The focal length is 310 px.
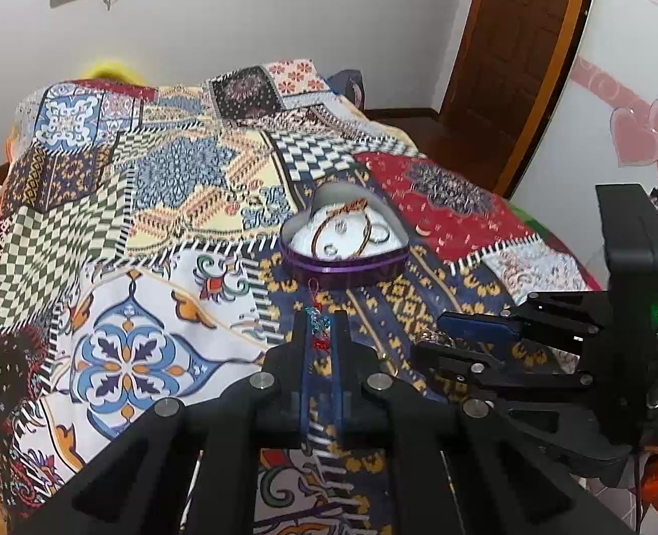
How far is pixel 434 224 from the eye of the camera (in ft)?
0.95

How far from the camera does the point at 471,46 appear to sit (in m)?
1.45

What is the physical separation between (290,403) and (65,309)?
0.23 metres

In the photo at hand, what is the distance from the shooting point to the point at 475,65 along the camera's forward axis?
4.924 feet

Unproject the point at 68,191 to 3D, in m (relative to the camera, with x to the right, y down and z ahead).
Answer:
(-0.371, -0.100, 0.316)

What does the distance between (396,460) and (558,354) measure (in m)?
0.22

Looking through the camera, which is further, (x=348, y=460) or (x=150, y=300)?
(x=150, y=300)

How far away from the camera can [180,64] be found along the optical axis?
1005 mm

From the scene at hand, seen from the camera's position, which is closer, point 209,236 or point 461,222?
point 209,236

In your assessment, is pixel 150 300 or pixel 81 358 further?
pixel 150 300

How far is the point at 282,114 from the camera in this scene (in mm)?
592

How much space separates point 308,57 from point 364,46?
34.7 centimetres

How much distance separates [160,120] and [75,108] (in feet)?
0.59

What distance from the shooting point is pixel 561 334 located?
0.14 m

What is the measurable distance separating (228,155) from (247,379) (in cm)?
29.6

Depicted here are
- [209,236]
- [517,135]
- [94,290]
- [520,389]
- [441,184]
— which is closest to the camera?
[520,389]

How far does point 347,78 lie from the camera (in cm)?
126.8

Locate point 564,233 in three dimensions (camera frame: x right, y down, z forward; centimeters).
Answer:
(91.4, -11.0, 94.2)

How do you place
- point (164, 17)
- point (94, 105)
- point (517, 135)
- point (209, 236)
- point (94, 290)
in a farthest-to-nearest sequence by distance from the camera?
point (517, 135), point (164, 17), point (94, 105), point (209, 236), point (94, 290)

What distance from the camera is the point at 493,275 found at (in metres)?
0.24

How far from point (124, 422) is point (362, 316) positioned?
0.561ft

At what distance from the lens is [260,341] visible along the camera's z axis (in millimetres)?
204

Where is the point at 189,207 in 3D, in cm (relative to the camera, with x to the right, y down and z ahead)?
(-12.7, -5.3, 26.0)
